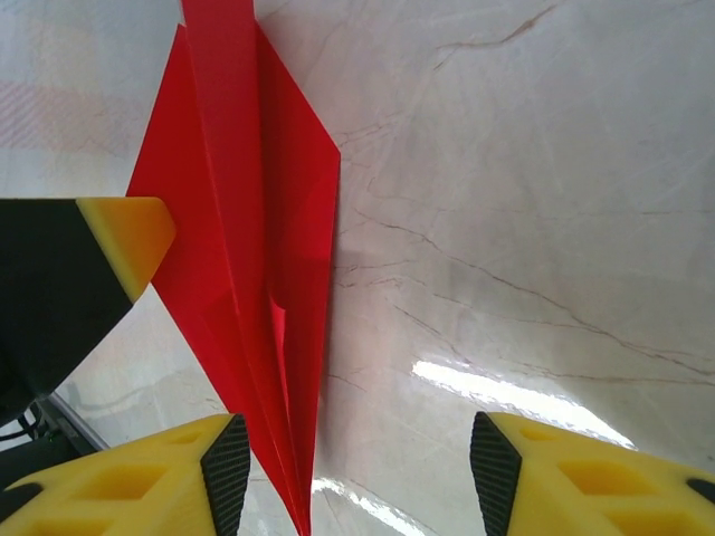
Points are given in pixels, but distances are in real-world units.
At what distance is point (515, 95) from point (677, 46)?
0.103 feet

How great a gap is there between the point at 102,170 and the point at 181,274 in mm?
163

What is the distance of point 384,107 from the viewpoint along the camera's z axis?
13.0 cm

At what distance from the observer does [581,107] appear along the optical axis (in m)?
0.10

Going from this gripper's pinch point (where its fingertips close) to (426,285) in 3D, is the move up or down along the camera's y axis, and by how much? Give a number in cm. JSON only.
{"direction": "up", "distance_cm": 3.1}

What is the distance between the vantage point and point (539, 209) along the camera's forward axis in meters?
0.10

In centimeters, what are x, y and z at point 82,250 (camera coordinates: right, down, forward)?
(-7.8, -0.5, 12.6)

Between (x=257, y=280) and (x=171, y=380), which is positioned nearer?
(x=257, y=280)

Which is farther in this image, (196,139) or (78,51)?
(78,51)

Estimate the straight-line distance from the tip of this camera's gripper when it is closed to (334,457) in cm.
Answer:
8.1

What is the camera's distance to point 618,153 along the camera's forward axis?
3.61 inches

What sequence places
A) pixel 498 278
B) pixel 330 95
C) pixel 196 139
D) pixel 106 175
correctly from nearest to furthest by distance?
pixel 498 278 → pixel 330 95 → pixel 196 139 → pixel 106 175

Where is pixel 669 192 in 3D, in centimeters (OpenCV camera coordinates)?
(6.3, -1.5, 8.7)

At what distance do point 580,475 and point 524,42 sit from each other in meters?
0.09

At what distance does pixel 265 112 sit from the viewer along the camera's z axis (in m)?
0.16

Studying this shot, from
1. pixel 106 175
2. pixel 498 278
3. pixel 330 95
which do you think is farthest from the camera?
pixel 106 175

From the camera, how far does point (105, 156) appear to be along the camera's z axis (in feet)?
0.91

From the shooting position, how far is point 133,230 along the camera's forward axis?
0.461 ft

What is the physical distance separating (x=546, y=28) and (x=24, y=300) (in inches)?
5.81

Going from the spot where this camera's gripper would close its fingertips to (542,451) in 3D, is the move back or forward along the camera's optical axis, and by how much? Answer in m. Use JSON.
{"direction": "back", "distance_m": 0.023}

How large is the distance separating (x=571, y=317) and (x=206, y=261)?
0.13m

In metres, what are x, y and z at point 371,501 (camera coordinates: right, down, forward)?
(0.007, 0.082, 0.155)

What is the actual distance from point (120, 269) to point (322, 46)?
9.6 cm

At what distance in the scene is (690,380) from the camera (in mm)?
88

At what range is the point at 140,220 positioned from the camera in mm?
145

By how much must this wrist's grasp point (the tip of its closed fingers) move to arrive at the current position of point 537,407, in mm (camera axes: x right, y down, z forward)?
(45, 0, 17)

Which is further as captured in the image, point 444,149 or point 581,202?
point 444,149
